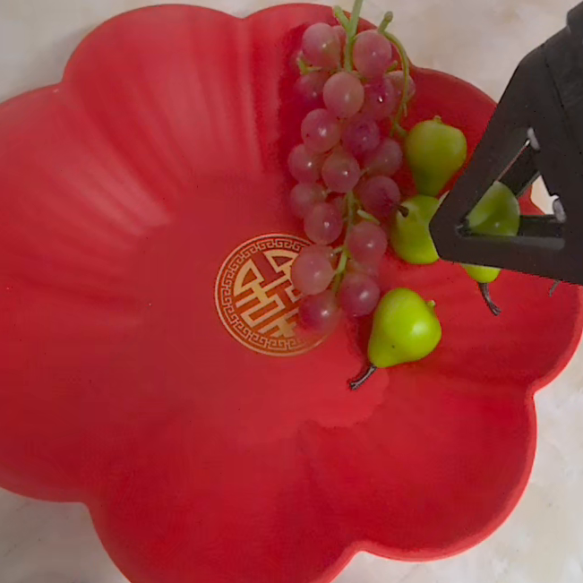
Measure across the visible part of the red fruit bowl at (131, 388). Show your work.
True size ≈ 23.1 cm
Opposite edges: (22, 95), (436, 557)
Size in the image = √((436 − 22)² + (557 − 95)²) = 620 px
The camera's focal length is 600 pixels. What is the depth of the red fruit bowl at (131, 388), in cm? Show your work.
Distance = focal length × true size ÷ size in the image = 600 × 23.1 ÷ 620 = 22.4 cm
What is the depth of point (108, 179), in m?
0.271
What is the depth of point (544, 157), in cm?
16.4
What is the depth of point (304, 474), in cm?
23.8
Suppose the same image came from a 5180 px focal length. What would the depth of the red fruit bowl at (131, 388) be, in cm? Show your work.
Distance = focal length × true size ÷ size in the image = 5180 × 23.1 ÷ 620 = 193.0 cm
